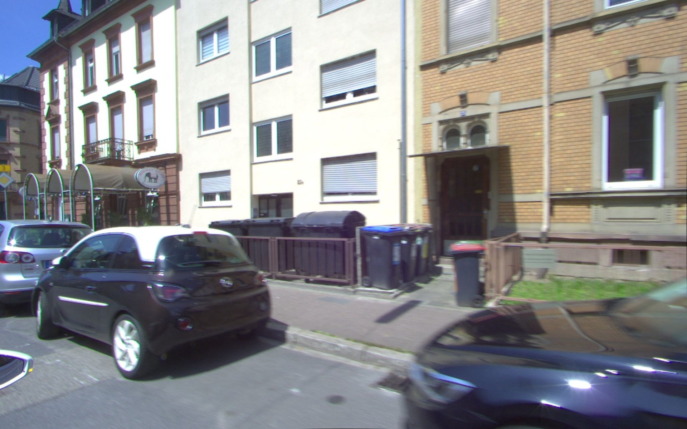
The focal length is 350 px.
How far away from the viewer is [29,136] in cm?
3140

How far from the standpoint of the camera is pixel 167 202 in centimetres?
1517

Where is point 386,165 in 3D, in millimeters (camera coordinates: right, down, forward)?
(1146, -1460, 9551)

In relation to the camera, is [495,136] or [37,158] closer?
[495,136]

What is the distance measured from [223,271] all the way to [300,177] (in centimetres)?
755

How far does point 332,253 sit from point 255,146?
7247mm

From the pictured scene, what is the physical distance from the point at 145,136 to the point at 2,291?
12445 mm

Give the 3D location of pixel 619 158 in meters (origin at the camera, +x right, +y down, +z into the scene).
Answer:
(8.54, -1.86, 10.89)

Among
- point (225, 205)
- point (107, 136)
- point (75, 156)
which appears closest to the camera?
point (225, 205)

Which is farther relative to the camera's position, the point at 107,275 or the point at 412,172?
the point at 412,172

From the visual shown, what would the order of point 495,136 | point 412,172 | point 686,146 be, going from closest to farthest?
point 686,146
point 495,136
point 412,172

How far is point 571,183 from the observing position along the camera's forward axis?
23.5 feet

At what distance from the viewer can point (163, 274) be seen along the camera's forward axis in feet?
11.4

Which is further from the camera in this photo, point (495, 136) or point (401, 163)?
point (401, 163)

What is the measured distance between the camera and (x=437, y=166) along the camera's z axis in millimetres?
8688

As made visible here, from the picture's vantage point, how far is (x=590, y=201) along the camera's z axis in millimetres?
7014

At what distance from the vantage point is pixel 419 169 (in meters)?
9.03

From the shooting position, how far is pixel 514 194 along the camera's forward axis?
7.83 m

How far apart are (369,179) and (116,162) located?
12514 millimetres

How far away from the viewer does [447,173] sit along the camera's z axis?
881 cm

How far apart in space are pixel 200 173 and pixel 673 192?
1414cm

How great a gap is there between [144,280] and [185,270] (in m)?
0.38

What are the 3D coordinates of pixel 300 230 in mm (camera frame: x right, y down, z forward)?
(-907, 184, 7249)
